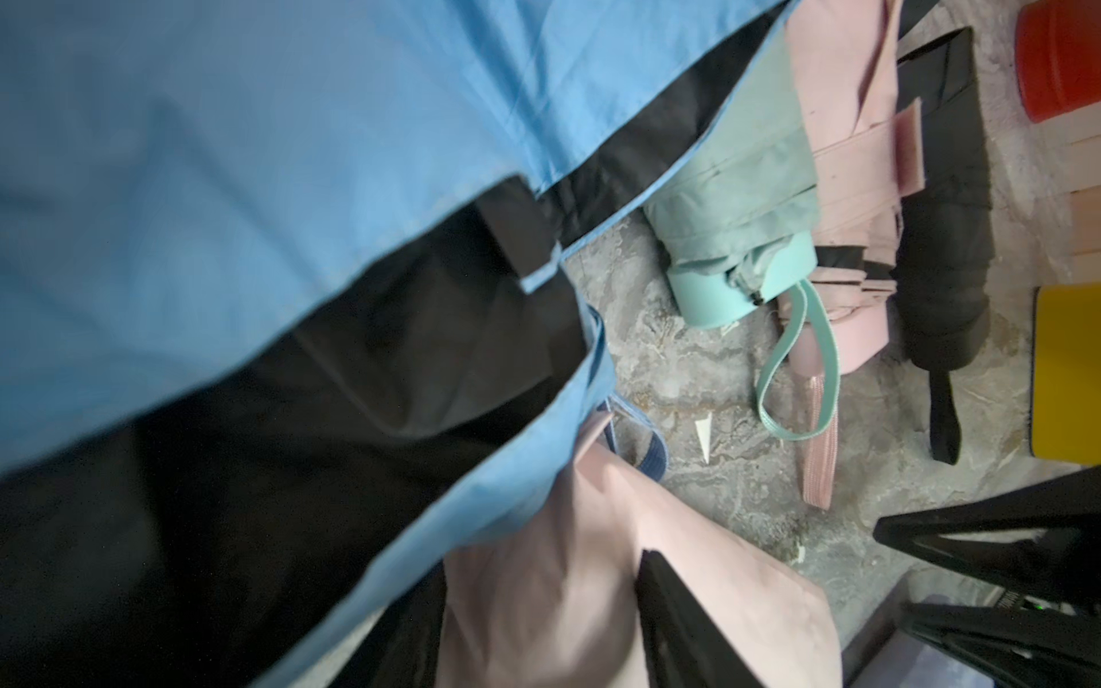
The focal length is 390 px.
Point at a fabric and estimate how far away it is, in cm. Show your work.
Pixel: (946, 251)
Edge pixels: (938, 459), (949, 33)
Size in the image = sqrt((949 - 938)^2 + (459 - 33)^2) = 426 px
Real size: about 22.6 cm
Depth = focal length * real size / size in the image = 390 * 22.6 / 426 = 20.7 cm
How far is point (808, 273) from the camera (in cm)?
14.1
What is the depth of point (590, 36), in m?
0.082
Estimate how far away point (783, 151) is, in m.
0.118
